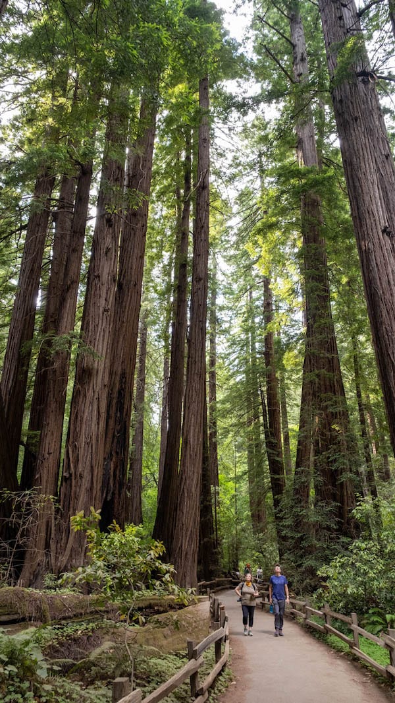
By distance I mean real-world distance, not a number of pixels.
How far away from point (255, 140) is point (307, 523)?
14.0 metres

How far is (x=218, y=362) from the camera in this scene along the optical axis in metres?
29.0

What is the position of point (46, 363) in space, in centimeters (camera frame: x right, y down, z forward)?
(-376, 30, 1062)

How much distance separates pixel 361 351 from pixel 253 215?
759 centimetres

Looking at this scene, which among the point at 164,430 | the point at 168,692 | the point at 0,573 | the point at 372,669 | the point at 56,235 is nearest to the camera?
the point at 168,692

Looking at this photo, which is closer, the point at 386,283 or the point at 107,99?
the point at 386,283

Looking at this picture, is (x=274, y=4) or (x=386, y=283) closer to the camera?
(x=386, y=283)

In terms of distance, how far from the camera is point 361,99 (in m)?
6.25

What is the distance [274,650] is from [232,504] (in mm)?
21264

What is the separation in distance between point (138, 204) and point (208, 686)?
9.13 m

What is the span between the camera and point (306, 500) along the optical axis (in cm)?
1298

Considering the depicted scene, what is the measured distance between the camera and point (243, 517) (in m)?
30.2

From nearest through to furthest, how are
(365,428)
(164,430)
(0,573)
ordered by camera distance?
1. (0,573)
2. (365,428)
3. (164,430)

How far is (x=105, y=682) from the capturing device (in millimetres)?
4801

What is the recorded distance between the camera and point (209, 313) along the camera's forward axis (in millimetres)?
26531

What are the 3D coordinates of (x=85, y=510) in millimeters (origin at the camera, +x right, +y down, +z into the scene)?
(-1863, 2639, 7086)

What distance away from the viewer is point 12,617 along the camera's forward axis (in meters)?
4.71

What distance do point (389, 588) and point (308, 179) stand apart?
32.6ft

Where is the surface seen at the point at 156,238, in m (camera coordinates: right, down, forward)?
(-1.72, -4.71, 17.80)

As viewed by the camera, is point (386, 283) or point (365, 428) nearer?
point (386, 283)

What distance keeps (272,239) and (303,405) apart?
552cm

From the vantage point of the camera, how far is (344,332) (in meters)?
15.9

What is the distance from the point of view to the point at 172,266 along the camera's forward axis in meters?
17.2
